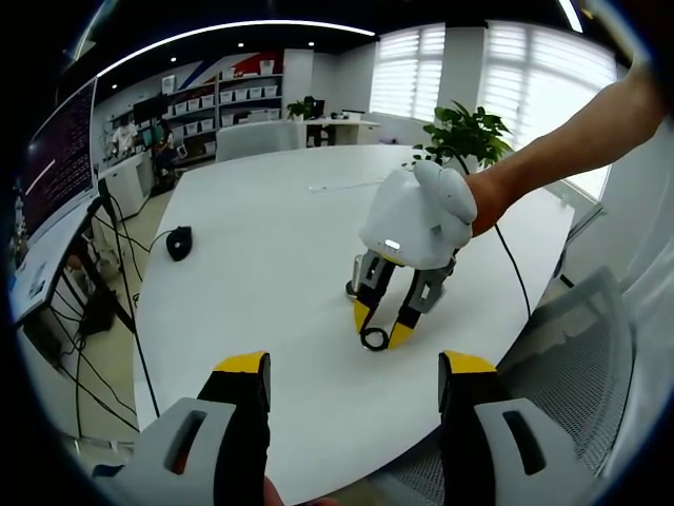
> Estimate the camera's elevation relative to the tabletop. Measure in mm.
244 mm
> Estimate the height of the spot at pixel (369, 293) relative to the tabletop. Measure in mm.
61 mm
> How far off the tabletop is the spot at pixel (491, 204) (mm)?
181 mm
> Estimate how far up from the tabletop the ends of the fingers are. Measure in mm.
126 mm
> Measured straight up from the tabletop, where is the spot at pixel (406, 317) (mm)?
57 mm
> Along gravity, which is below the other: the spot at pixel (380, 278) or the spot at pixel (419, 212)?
the spot at pixel (380, 278)
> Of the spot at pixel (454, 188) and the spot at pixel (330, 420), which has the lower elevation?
the spot at pixel (330, 420)
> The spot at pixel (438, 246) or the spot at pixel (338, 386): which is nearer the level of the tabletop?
the spot at pixel (338, 386)
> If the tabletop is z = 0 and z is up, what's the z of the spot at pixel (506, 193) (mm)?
193 mm
